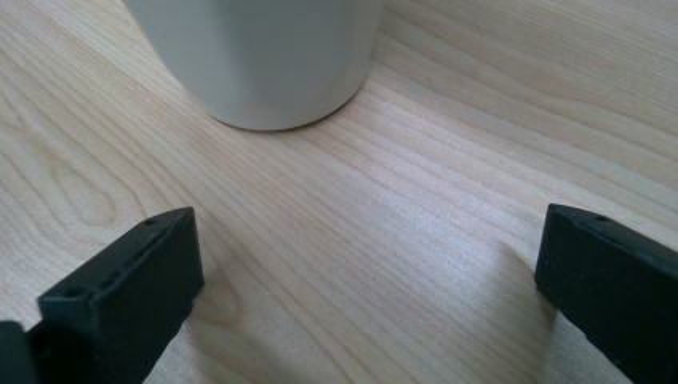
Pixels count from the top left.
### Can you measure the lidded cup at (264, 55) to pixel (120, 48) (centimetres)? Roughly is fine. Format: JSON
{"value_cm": 9}

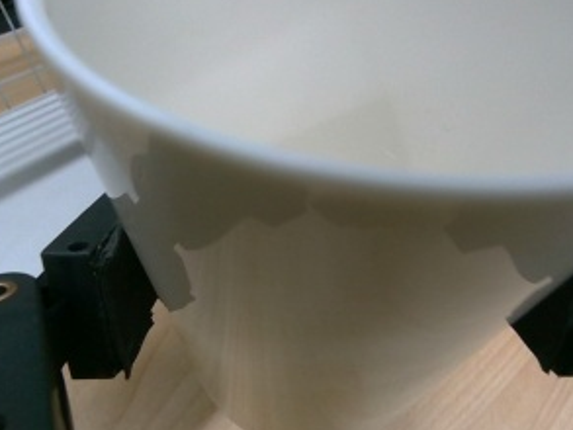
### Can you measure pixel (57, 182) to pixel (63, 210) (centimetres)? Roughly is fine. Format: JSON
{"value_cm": 2}

